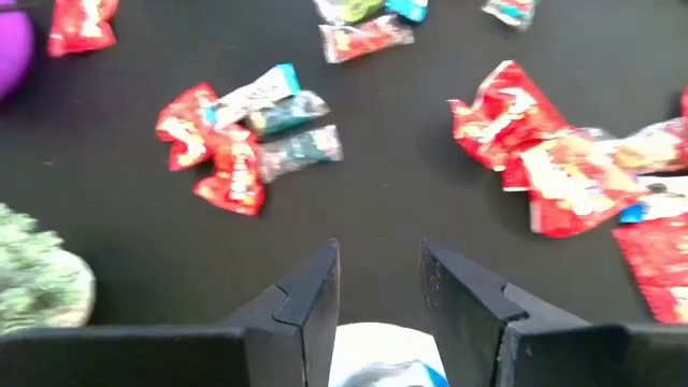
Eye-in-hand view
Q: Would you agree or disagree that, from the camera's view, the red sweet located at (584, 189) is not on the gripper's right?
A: disagree
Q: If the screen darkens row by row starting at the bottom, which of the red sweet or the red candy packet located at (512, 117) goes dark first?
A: the red sweet
